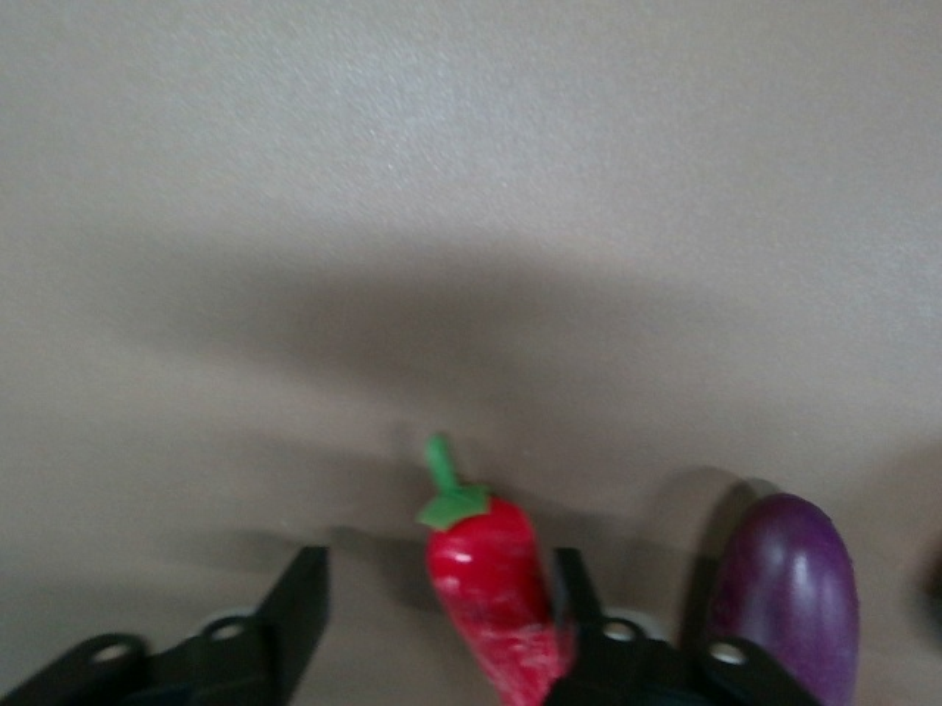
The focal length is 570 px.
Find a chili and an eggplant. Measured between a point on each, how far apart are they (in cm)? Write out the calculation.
Chili: at (495, 596), depth ≈ 14.3 cm
Eggplant: at (795, 590), depth ≈ 14.2 cm
Gap in the image plane ≈ 7.5 cm
Depth gap = 14.3 - 14.2 = 0.1 cm
Total distance = √(gap in the image plane² + depth gap²) = √(7.5² + 0.1²) = 7.5 cm
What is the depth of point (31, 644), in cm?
16.3
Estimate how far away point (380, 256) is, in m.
0.141
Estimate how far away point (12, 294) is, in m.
0.138
